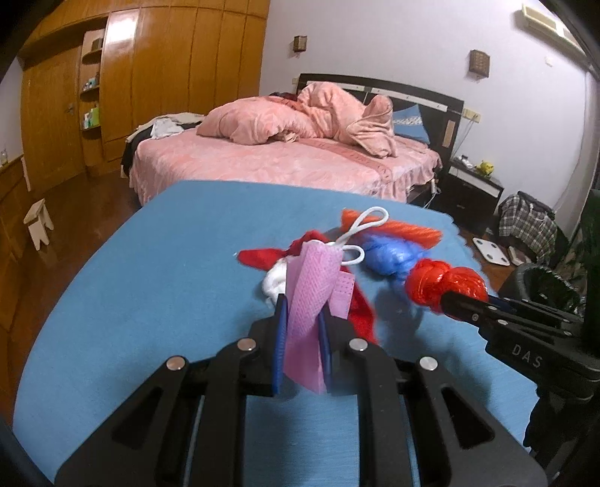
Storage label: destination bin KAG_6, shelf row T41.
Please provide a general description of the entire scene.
The photo shows a bedroom with wooden cabinetry, a pale wall and a bed covered in pink bedding. In the foreground, several colourful, crumpled items lie on a blue surface, with the black jaws of a gripper in front of them.
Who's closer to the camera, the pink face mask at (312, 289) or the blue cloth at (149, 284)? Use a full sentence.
Between the blue cloth at (149, 284) and the pink face mask at (312, 289), the nearer to the camera turns out to be the pink face mask.
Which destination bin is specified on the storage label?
Bin KAG_6.
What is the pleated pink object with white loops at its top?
It is a disposable face mask.
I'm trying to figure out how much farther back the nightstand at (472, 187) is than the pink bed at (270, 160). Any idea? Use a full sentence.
Relative to the camera, the nightstand at (472, 187) is deeper than the pink bed at (270, 160) by 0.659 m.
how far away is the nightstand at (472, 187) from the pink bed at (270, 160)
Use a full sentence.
A string stretched from the pink bed at (270, 160) to the nightstand at (472, 187) would measure 1.569 m.
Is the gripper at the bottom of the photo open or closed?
Mostly closed, with a narrow gap.
